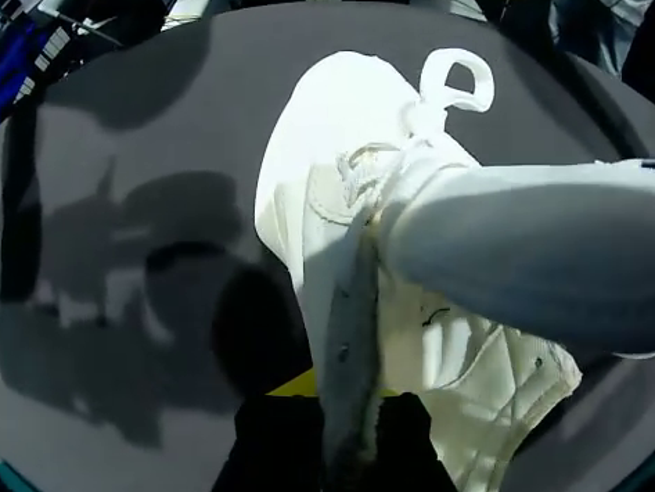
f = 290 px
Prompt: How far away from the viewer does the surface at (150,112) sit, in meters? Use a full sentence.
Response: Measured from the camera, the surface at (150,112) is 0.209 meters away.

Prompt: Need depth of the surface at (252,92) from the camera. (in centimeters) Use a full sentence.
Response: The z-distance from the camera to the surface at (252,92) is 20.8 centimeters.

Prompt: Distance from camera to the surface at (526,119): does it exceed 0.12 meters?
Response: yes

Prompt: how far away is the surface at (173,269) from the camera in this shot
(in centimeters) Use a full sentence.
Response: The surface at (173,269) appears at a camera distance of 18.6 centimeters.

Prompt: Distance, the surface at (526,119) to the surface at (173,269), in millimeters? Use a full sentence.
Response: The segment joining the surface at (526,119) and the surface at (173,269) has a length of 317 millimeters.

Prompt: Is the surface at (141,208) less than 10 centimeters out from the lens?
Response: no

